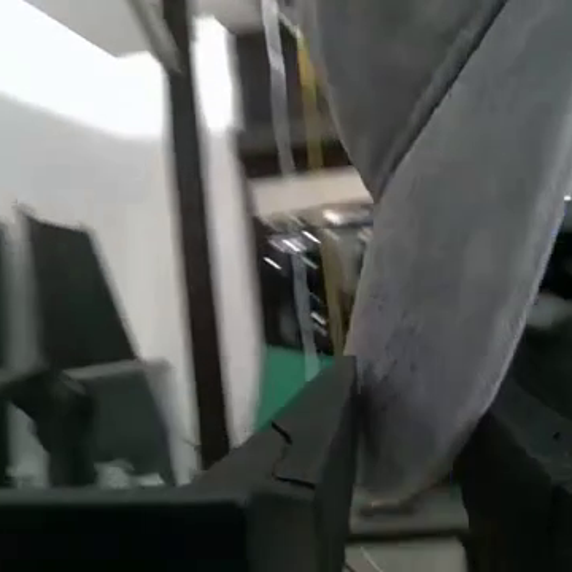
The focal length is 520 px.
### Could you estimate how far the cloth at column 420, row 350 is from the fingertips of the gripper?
14 mm

